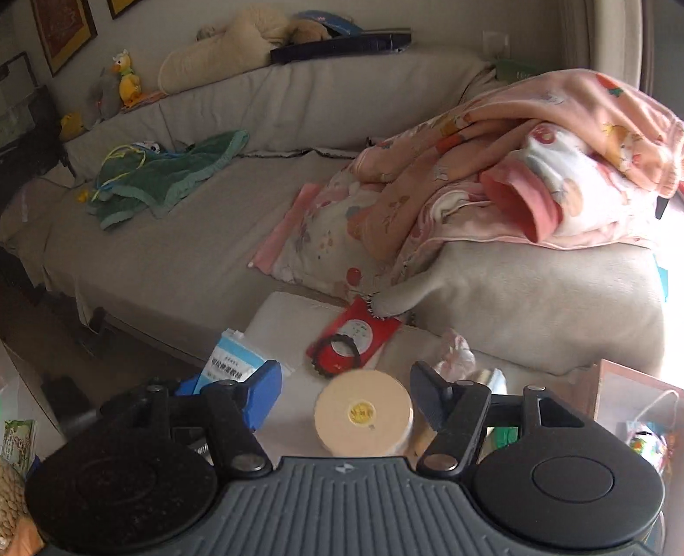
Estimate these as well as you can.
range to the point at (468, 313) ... 29.6 cm
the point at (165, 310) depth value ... 60.0 cm
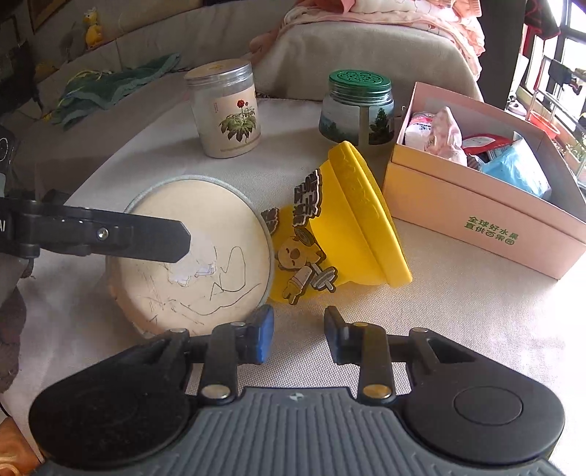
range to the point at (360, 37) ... 27.4 cm
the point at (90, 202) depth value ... 26.8 cm
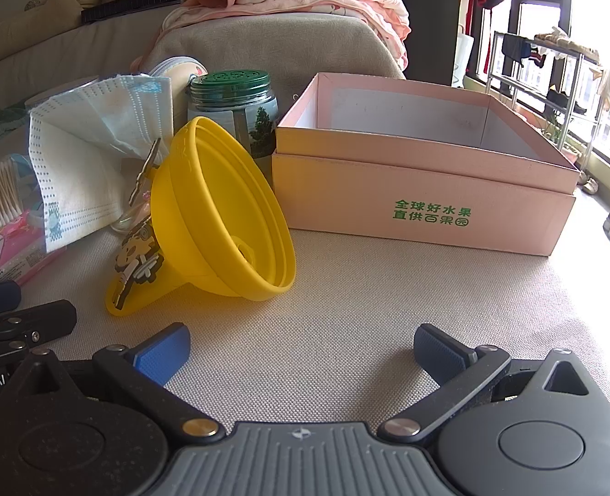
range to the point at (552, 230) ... 18.7 cm
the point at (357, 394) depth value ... 13.2 cm
